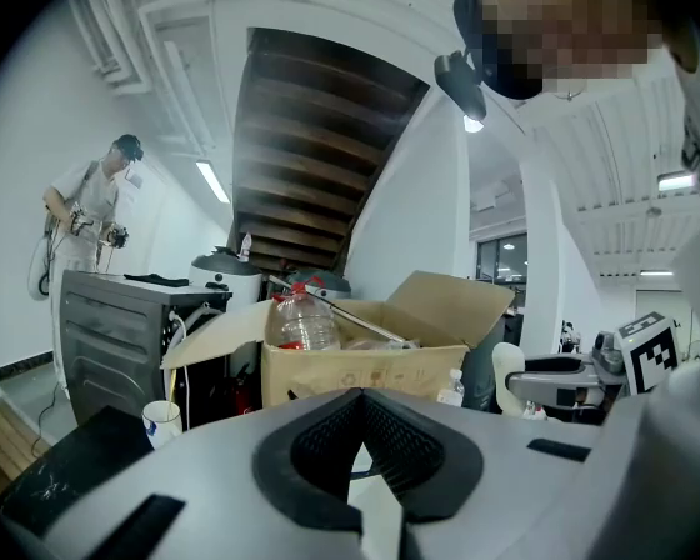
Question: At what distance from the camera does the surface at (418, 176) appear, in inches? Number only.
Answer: 48.6

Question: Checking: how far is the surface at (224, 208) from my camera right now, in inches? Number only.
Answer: 134.3

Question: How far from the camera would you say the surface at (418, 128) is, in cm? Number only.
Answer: 136.1

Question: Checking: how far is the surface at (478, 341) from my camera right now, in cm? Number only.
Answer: 46.1

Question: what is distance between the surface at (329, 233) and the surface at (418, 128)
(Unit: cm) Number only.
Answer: 137.9

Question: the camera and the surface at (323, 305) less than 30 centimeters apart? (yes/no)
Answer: No

